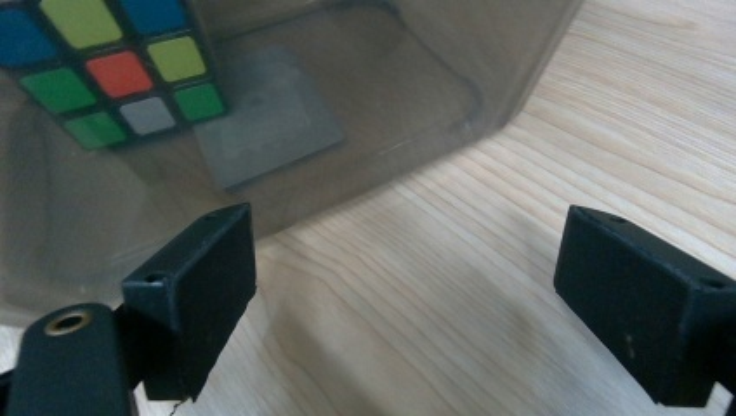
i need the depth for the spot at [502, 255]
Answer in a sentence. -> Its depth is about 5 inches.
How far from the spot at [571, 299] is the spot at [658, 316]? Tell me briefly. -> About 1 inch apart.
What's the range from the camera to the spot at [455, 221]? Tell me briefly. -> Maybe 5 inches.
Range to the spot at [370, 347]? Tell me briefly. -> 4 inches from the camera.
